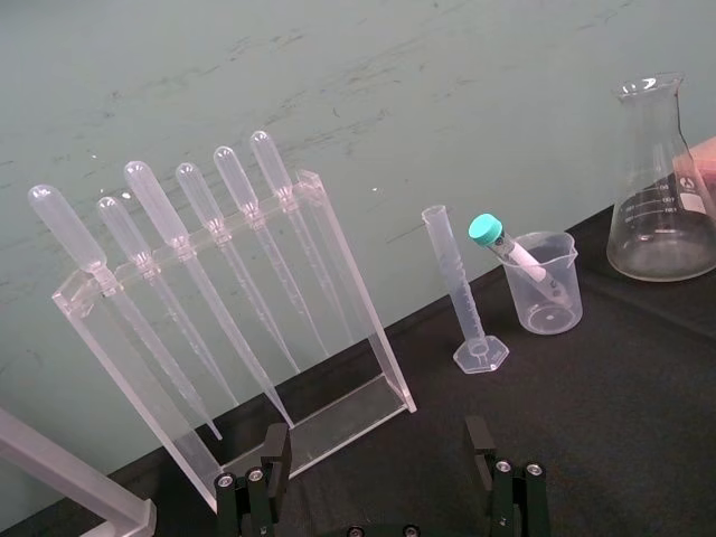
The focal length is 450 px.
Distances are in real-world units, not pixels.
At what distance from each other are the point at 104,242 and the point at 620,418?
0.542 m

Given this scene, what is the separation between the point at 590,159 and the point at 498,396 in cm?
59.1

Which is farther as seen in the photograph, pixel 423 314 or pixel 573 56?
pixel 573 56

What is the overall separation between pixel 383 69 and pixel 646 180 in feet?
1.245

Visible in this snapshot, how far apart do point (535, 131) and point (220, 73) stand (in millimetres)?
465

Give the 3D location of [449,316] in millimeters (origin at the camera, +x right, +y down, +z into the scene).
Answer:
(78, 43, 399)

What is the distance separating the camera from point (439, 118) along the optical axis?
2.060 ft

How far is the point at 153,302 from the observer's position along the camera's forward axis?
22.39 inches

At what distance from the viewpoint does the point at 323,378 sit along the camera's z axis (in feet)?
1.255

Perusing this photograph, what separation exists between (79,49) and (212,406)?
480 mm

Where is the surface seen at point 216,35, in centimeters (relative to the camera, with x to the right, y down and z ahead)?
(-17.0, -27.3, 51.4)

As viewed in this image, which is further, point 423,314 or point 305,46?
point 305,46

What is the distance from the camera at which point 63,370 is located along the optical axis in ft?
1.884

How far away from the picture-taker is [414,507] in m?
0.247

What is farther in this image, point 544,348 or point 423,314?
point 423,314

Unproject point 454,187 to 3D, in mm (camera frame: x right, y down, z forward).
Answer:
(140, -123, 669)

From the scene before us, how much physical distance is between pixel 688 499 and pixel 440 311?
0.236m

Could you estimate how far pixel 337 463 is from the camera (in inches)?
11.77

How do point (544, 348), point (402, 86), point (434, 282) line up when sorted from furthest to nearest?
1. point (434, 282)
2. point (402, 86)
3. point (544, 348)

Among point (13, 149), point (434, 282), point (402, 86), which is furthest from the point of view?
point (434, 282)

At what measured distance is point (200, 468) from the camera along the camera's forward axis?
0.953ft

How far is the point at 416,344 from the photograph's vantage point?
0.381 meters

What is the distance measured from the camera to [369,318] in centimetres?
29.5
